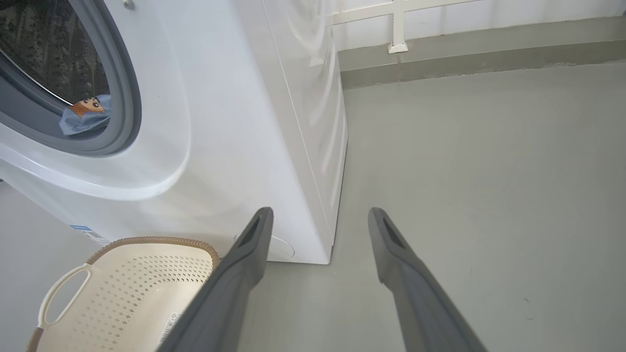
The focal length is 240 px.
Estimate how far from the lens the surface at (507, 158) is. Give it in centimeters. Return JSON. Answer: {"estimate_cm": 52.3}
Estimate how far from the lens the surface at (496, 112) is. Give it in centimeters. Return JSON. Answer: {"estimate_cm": 63.8}
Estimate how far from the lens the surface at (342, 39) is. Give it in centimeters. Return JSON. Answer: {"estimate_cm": 91.8}
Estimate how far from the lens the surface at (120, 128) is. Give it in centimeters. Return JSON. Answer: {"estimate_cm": 28.3}
